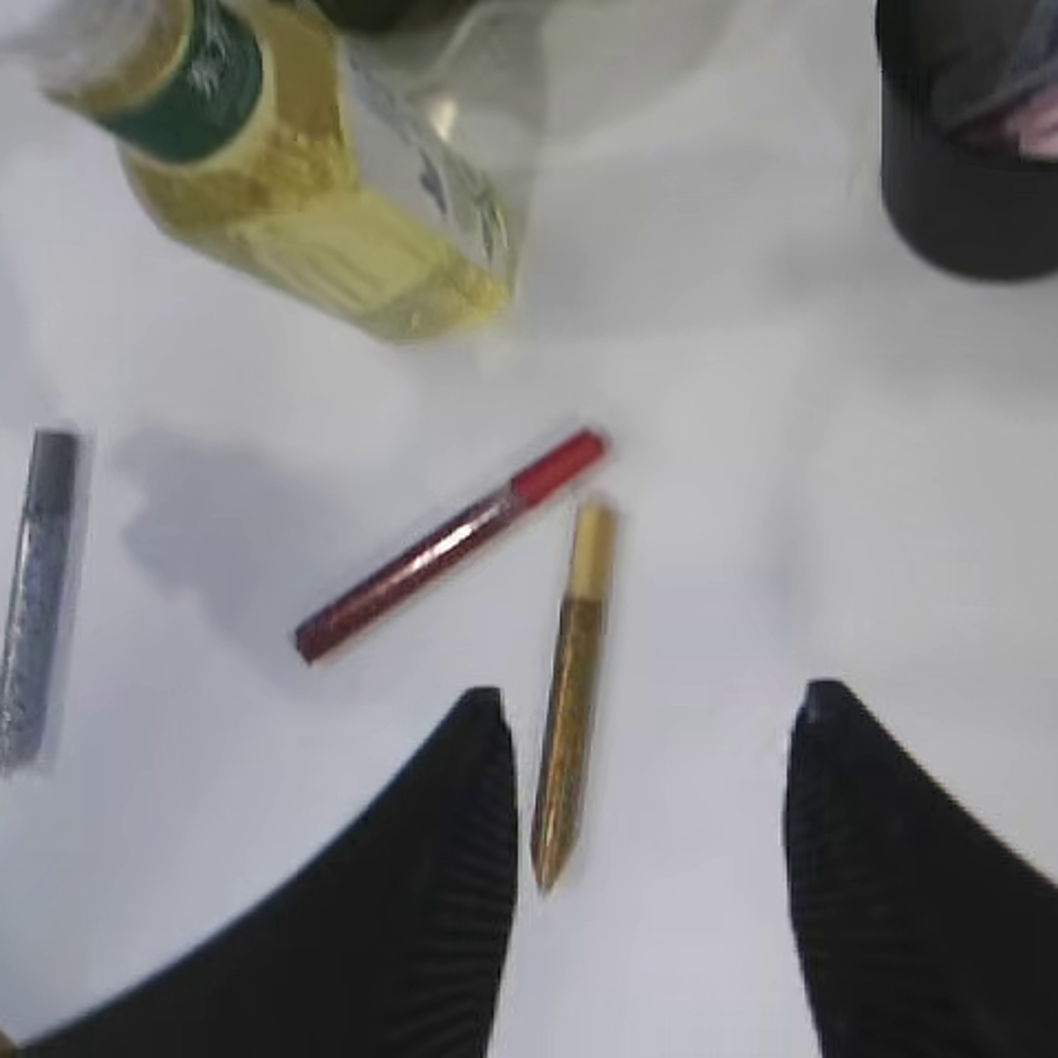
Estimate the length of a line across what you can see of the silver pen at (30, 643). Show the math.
Physical size ≈ 12.7 cm
Edge pixels: (13, 771), (60, 433)
Apparent size = √((60 − 13)² + (771 − 433)²) = 341 px
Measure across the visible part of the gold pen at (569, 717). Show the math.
Physical size ≈ 12.9 cm
Edge pixels: (547, 892), (598, 498)
Apparent size = √((598 − 547)² + (892 − 498)²) = 397 px
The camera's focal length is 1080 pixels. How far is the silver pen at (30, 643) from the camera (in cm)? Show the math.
Depth = focal length × physical size / apparent size = 1080 × 12.7 / 341 = 40.2 cm
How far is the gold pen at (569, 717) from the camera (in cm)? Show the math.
Depth = focal length × physical size / apparent size = 1080 × 12.9 / 397 = 35.1 cm
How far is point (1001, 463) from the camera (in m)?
0.345
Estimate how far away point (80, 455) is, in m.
0.418
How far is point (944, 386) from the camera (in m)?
0.352
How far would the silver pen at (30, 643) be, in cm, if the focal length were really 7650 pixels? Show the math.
Depth = focal length × physical size / apparent size = 7650 × 12.7 / 341 = 284.9 cm
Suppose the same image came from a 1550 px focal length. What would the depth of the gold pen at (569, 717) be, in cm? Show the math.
Depth = focal length × physical size / apparent size = 1550 × 12.9 / 397 = 50.4 cm
